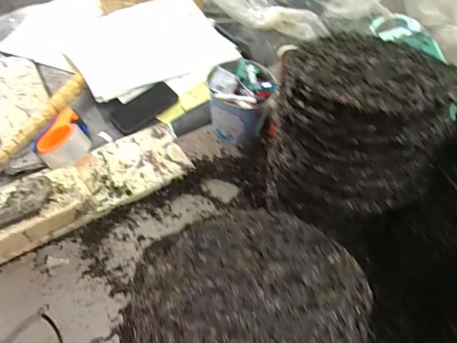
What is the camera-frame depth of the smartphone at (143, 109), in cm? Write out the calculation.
Opposite edges: (113, 125), (175, 93)
Actual size across the line of sight ~ 16.9 cm
Size in the image = sqrt((175 - 113)**2 + (125 - 93)**2) = 70 px
Focal length ~ 360 px
Depth = focal length * actual size / size in the image = 360 * 16.9 / 70 = 86.9 cm
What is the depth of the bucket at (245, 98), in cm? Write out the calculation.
Opposite edges: (241, 59), (241, 149)
Actual size across the line of sight ~ 21.3 cm
Size in the image = 149 - 59 = 90 px
Depth = focal length * actual size / size in the image = 360 * 21.3 / 90 = 85.2 cm
